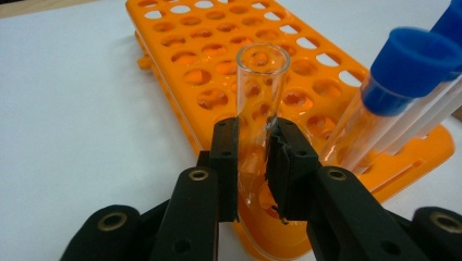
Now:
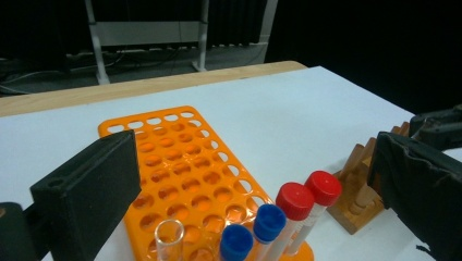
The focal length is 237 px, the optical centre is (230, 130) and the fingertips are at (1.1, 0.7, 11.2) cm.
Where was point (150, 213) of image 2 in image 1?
[212, 89]
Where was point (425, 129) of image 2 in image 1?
out of view
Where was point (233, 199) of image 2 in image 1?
[320, 73]
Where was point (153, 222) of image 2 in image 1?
[218, 100]
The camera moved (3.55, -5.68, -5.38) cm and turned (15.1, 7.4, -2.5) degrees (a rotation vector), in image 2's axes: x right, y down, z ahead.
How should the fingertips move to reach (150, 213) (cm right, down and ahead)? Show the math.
Same point in image 1: (212, 89)
Lens distortion: small
Corrected for the turn = (212, 89) rotated by (-15.1, -7.4, 2.5) degrees = (181, 150)
Shift in y = 150 − 213 = -63 px
Pixels from centre = 150 − 130 = 20 px
Depth = (focal length × move down − pixels from centre × move ahead) ÷ shift = (237 × (-5.68) − 20 × (-5.38)) ÷ (-63) = (-1346.16 − (-107.6)) ÷ (-63) = -1238.56 ÷ (-63) = 19.7 cm
Right of the camera = (x − centre x) × depth ÷ focal length = (150 − 230) × 19.7 ÷ 237 = -6.6 cm
Down from the camera = (y − centre y) × depth ÷ focal length = (213 − 130) × 19.7 ÷ 237 = 6.9 cm
From the fingertips = (right, down, depth) − fingertips = (-6.6, 6.9, 19.7) − (1.1, 0.7, 11.2) = (-7.7, 6.2, 8.5) cm
If I closed now, would that point be between the fingertips? no
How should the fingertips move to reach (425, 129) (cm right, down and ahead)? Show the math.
Same point in image 1: out of view, so can't triangulate
Depth by eye ≈ 21.1 cm
Right of the camera ≈ 17.6 cm
Down from the camera ≈ -0.1 cm
From the fingertips = (right, down, depth) − fingertips = (17.6, -0.1, 21.1) − (1.1, 0.7, 11.2) = (16.5, -0.8, 9.9) cm
If I closed now, would that point be between the fingertips? no
